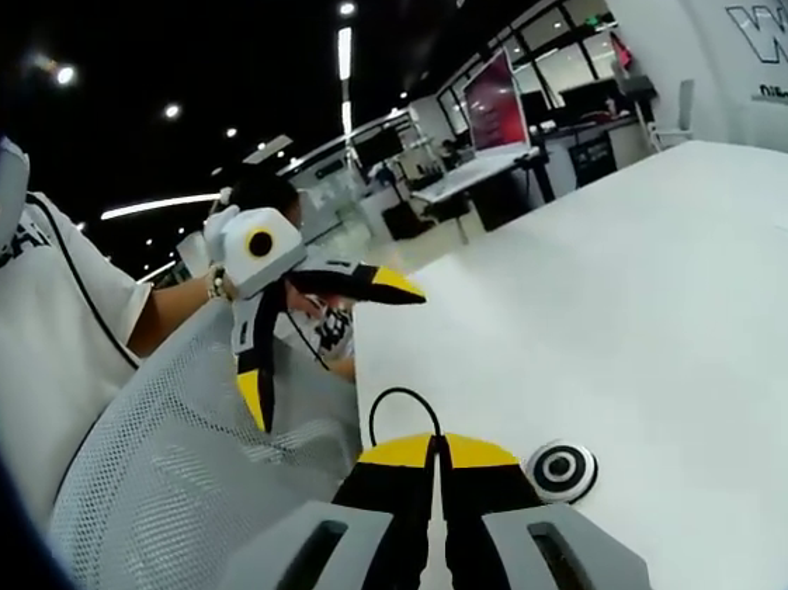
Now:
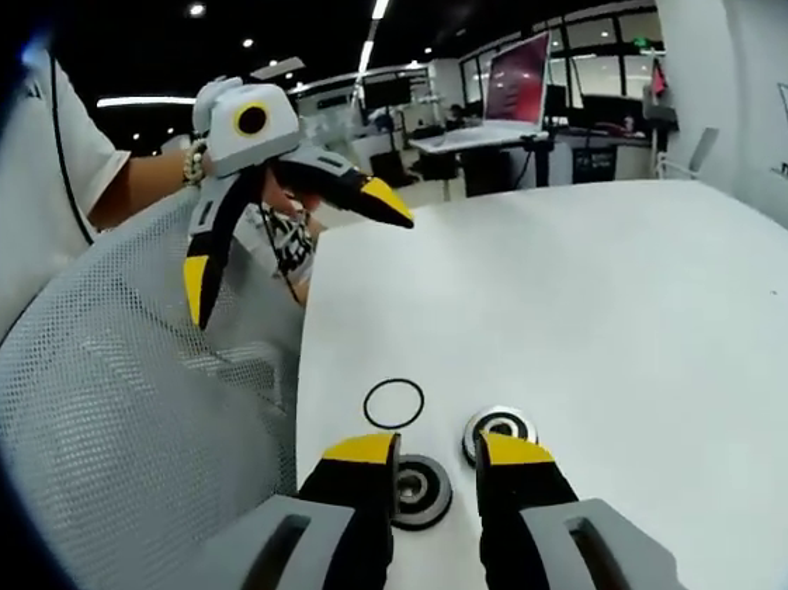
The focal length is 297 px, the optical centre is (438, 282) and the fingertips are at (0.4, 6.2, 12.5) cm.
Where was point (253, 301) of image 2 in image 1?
[304, 388]
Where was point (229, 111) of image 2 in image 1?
[238, 239]
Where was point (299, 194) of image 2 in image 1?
[320, 295]
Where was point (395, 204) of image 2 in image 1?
[406, 286]
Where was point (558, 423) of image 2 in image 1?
[611, 446]
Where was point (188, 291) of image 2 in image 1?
[248, 402]
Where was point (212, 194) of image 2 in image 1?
[244, 315]
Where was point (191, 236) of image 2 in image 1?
[236, 355]
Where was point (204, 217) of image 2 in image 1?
[243, 336]
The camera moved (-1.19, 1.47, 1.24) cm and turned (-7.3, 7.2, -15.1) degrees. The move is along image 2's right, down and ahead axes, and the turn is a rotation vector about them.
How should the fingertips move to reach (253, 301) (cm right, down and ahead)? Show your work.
Same point in image 1: (304, 388)
Lens distortion: too large to triangulate
Depth ≈ 25.3 cm
Right of the camera ≈ -18.3 cm
Down from the camera ≈ 1.9 cm
Offset = (right, down, depth) - fingertips = (-18.3, 1.9, 25.3) - (0.4, 6.2, 12.5) = (-18.7, -4.3, 12.8) cm
Would the fingertips close on that exact spot? no
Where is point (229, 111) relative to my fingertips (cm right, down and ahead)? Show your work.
Same point in image 1: (238, 239)
Lens distortion: too large to triangulate
Depth ≈ 15.0 cm
Right of the camera ≈ -15.3 cm
Down from the camera ≈ -12.5 cm
Offset = (right, down, depth) - fingertips = (-15.3, -12.5, 15.0) - (0.4, 6.2, 12.5) = (-15.7, -18.7, 2.5) cm
Would the fingertips close on that exact spot? no
